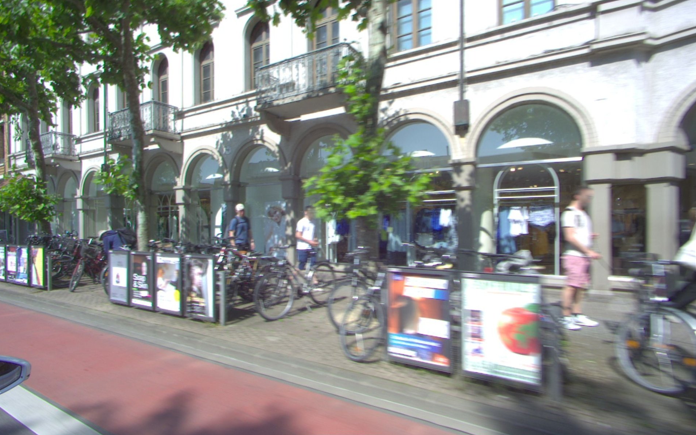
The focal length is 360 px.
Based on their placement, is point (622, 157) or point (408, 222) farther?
point (408, 222)

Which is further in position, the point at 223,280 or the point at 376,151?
the point at 376,151

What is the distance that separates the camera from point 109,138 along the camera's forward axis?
15.6m

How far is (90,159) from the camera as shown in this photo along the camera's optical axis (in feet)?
54.1

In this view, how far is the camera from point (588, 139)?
22.2 ft

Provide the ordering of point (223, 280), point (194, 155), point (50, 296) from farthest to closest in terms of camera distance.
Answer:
point (194, 155)
point (50, 296)
point (223, 280)

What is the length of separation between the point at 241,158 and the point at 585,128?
30.3 ft

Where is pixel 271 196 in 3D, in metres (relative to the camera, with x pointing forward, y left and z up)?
(12.68, 2.70, 0.71)

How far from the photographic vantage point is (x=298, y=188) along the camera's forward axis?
10.5 metres

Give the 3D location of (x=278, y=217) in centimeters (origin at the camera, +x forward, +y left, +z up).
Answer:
(1214, 235, 0)

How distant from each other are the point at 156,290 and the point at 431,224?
646cm

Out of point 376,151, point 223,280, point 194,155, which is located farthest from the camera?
point 194,155

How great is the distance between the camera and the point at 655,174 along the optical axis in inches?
253

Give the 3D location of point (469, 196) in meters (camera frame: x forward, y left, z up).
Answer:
(7.88, -2.66, 0.44)

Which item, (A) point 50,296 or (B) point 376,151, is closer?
(B) point 376,151

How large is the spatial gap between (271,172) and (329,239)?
2.92m

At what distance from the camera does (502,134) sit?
8082 mm

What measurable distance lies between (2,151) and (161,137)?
705 inches

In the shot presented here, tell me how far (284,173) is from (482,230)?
5.67 m

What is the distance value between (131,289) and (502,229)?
7844mm

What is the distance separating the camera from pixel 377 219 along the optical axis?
192 inches

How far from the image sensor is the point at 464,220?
793 centimetres

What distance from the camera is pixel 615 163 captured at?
653cm
